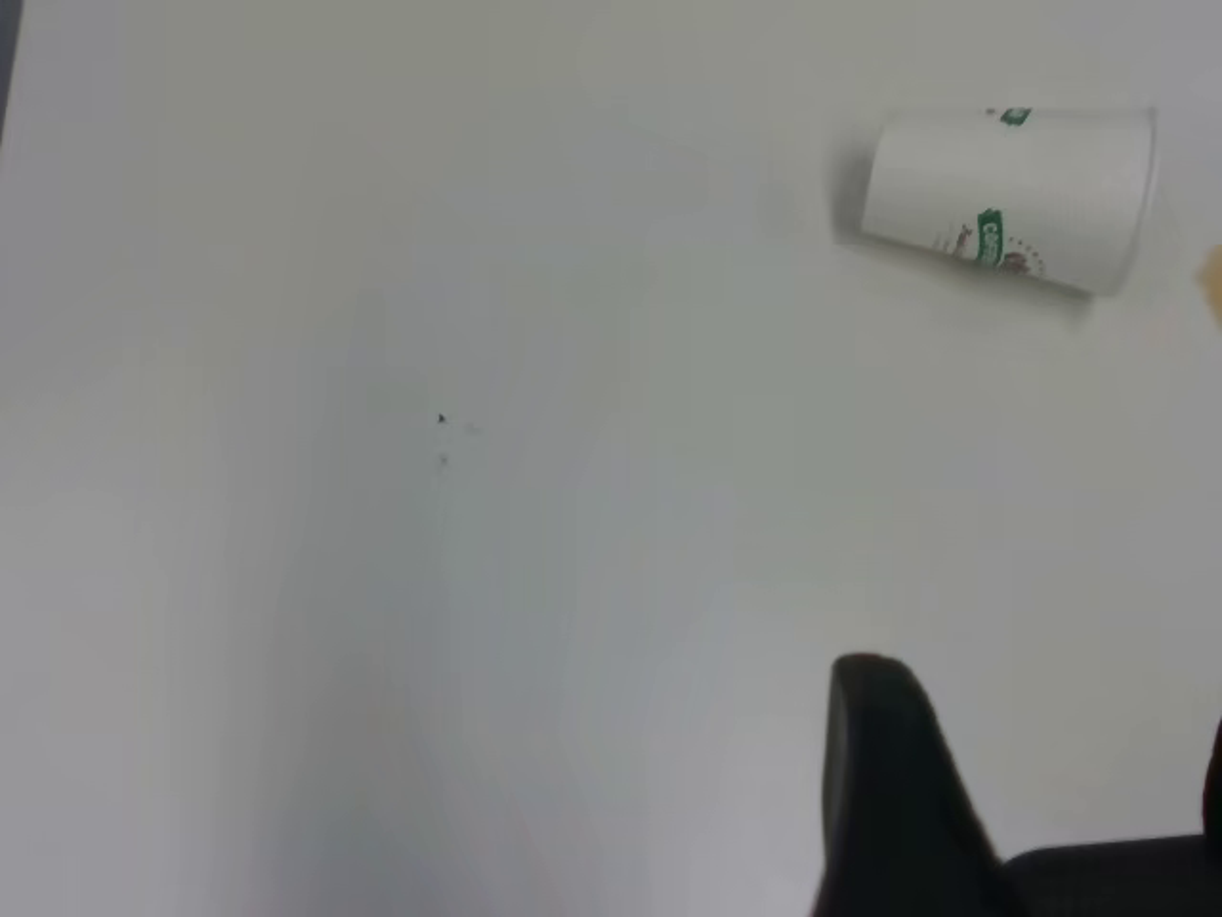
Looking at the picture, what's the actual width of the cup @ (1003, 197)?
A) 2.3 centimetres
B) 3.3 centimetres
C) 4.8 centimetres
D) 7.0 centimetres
D) 7.0 centimetres

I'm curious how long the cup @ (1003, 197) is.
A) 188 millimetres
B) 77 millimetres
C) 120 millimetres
C) 120 millimetres

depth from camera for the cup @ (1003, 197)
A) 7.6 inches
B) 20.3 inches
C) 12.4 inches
B) 20.3 inches

